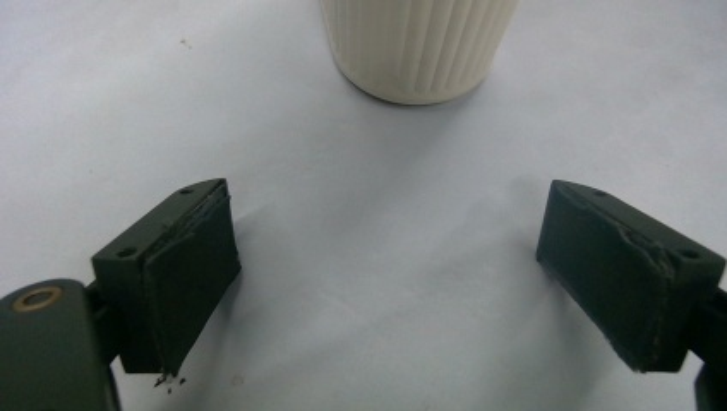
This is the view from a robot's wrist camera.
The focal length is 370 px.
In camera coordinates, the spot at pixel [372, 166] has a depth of 11.4 centimeters.
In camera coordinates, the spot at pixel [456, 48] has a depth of 10.3 centimeters.
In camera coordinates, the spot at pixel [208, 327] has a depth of 9.5 centimeters.
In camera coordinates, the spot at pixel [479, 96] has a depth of 12.6 centimeters.
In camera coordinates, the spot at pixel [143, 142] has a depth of 11.6 centimeters.
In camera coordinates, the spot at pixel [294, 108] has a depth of 12.3 centimeters.
